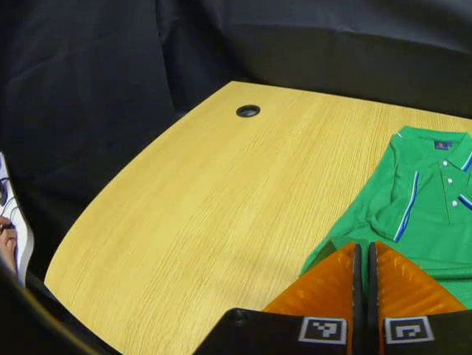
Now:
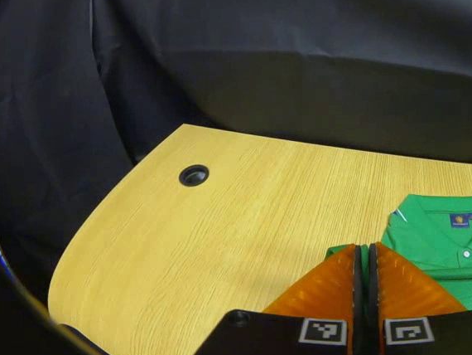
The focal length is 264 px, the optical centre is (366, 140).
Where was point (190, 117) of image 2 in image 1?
[237, 75]
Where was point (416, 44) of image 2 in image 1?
[412, 27]
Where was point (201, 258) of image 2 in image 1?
[259, 156]
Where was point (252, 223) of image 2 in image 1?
[297, 136]
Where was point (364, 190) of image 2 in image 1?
[374, 122]
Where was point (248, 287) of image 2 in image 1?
[294, 171]
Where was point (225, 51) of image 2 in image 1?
[278, 26]
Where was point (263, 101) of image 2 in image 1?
[303, 63]
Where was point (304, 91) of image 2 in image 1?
[334, 56]
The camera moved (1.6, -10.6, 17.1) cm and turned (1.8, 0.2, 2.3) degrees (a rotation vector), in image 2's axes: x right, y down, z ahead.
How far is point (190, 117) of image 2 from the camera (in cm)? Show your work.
Match in image 1: (237, 75)
Lens distortion: too large to triangulate
Estimated depth ≈ 46.9 cm
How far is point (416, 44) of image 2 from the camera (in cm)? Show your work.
Match in image 1: (412, 27)
Lens distortion: too large to triangulate
Estimated depth ≈ 34.2 cm
